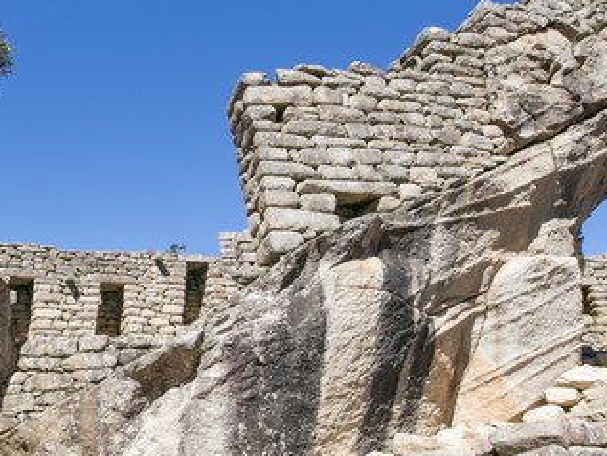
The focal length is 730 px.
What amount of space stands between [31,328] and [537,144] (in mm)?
10109

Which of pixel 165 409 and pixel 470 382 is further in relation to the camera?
pixel 470 382

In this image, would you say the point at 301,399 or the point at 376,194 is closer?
the point at 301,399

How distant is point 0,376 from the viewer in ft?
20.9

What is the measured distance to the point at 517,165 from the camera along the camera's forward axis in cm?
785

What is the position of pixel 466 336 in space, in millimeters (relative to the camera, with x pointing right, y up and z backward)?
(1342, -993, -7260)

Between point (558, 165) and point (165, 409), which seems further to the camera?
point (558, 165)

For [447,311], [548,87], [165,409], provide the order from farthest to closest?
[548,87], [447,311], [165,409]

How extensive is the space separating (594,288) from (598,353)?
317 inches

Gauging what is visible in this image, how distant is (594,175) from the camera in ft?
27.0

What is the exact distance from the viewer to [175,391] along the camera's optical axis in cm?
611

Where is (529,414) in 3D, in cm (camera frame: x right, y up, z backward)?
(182, -164, -710)

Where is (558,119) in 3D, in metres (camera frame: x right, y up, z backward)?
(2.31, 1.04, -8.21)

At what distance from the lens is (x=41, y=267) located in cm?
1446

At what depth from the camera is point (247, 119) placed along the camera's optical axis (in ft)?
24.8

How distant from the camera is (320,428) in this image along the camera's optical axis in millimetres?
6207

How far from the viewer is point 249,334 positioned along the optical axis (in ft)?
20.2

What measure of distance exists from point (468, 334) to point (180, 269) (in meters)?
9.50

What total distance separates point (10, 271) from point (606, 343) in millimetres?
11588

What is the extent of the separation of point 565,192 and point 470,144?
0.97 m

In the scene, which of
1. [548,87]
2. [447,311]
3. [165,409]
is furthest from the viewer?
[548,87]

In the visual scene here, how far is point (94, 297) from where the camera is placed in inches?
585

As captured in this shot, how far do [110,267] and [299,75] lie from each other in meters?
8.78
